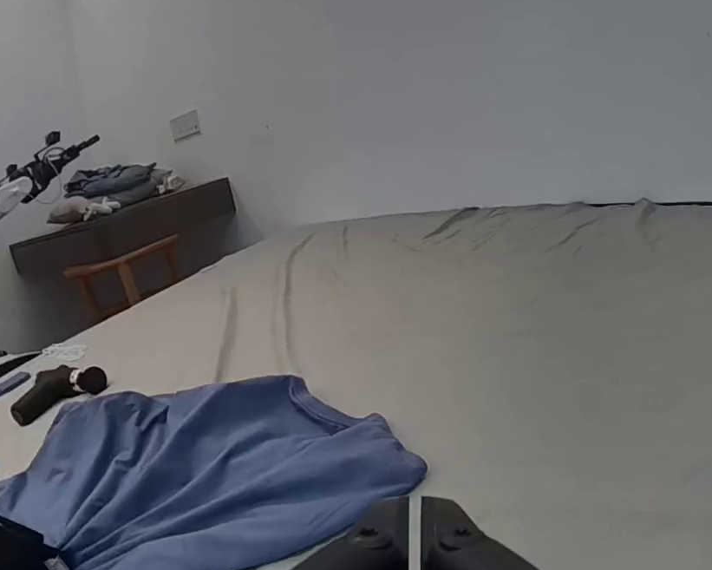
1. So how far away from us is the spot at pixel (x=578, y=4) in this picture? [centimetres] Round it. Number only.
106
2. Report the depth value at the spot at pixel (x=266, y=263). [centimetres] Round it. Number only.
133
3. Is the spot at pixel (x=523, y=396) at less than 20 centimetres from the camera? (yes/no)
No.
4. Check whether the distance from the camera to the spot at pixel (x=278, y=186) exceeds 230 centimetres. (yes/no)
No.
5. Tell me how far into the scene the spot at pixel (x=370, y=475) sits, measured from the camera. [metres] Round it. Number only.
0.41
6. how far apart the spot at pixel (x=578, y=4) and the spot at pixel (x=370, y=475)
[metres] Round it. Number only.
1.24
